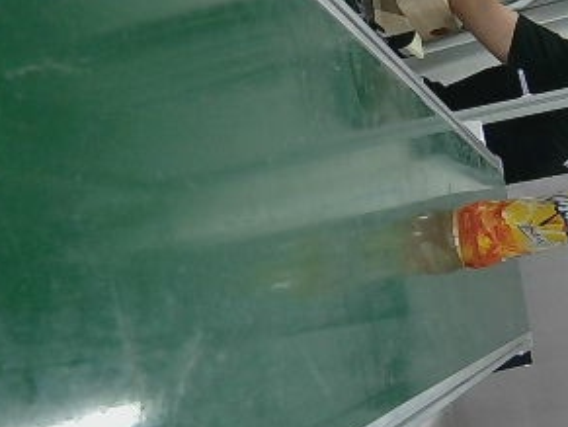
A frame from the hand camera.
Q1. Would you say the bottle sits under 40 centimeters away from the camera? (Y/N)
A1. N

